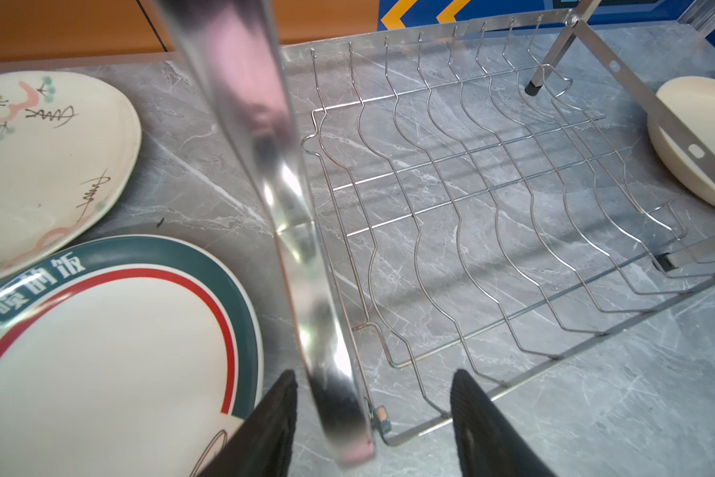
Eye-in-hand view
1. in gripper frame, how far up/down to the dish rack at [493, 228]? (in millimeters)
You'd move 26 mm down.
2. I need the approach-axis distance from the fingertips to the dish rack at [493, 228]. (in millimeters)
Something like 170 mm.
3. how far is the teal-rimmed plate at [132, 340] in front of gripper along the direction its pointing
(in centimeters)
Roughly 8.3 cm.
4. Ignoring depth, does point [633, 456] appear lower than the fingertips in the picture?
Yes.
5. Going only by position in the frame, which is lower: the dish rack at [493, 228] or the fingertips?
The fingertips are lower in the frame.
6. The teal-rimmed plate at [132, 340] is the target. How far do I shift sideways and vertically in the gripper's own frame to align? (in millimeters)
Move 174 mm left and 66 mm down.
